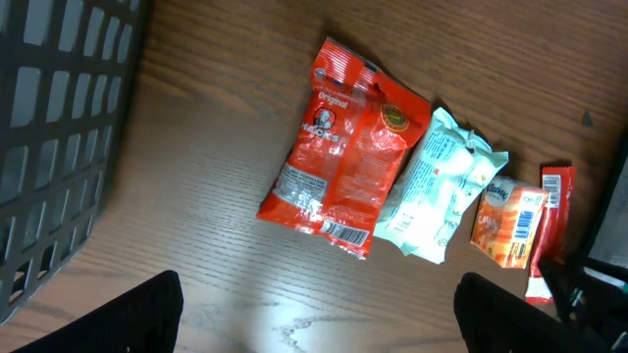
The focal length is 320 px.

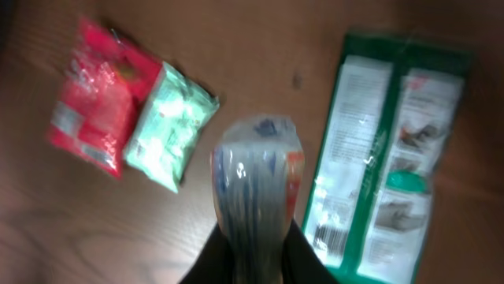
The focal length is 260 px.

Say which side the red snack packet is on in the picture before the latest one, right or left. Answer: right
